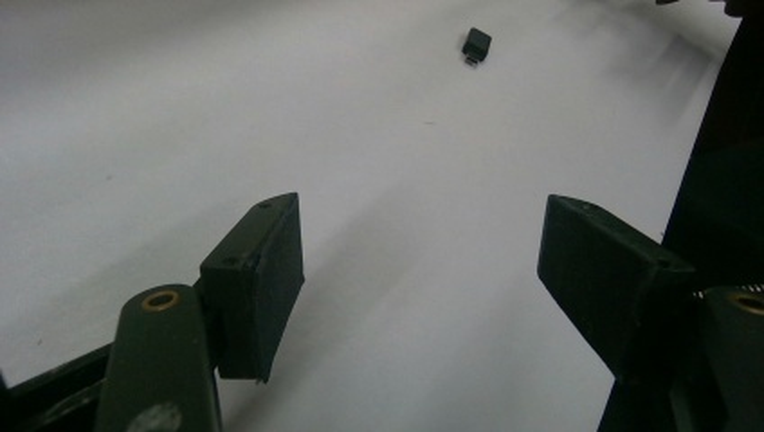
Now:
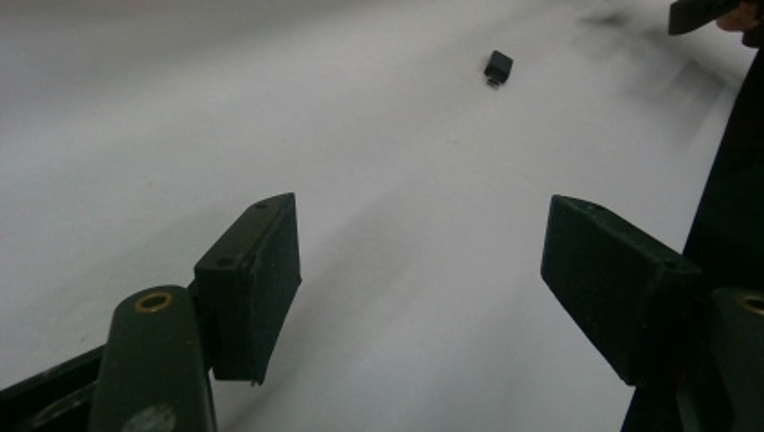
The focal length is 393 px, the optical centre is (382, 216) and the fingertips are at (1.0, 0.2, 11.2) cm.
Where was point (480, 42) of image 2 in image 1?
[457, 19]
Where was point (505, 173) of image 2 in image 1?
[488, 157]
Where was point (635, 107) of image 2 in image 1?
[621, 85]
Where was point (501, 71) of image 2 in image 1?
[480, 49]
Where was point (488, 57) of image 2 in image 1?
[465, 34]
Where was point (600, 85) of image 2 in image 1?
[585, 63]
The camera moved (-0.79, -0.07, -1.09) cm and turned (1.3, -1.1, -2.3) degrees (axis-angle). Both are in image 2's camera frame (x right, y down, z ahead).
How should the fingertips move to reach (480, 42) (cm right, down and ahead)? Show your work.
Match in image 1: (457, 19)
Lens distortion: small
Corrected for the turn = (457, 19) rotated by (-1.3, 1.1, 2.3) degrees = (472, 33)
Disparity in y = 33 − 42 = -9 px, too small to triangulate
Estimated depth ≈ 25.4 cm
Right of the camera ≈ 6.4 cm
Down from the camera ≈ -11.4 cm
From the fingertips = (right, down, depth) − fingertips = (6.4, -11.4, 25.4) − (1.0, 0.2, 11.2) = (5.4, -11.6, 14.2) cm
If I closed now, would that point be between the fingertips? no
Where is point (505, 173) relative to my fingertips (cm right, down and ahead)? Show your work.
Match in image 1: (488, 157)
Lens distortion: small
Corrected for the turn = (488, 157) rotated by (-1.3, 1.1, 2.3) degrees = (498, 170)
Disparity in x = 498 − 505 = -7 px, too small to triangulate
Estimated depth ≈ 20.2 cm
Right of the camera = (x − centre x) × depth ÷ focal length = (505 − 382) × 20.2 ÷ 393 = 6.3 cm
Down from the camera = (y − centre y) × depth ÷ focal length = (173 − 216) × 20.2 ÷ 393 = -2.2 cm
From the fingertips = (right, down, depth) − fingertips = (6.3, -2.2, 20.2) − (1.0, 0.2, 11.2) = (5.3, -2.4, 9.0) cm
If I closed now, would that point be between the fingertips? no
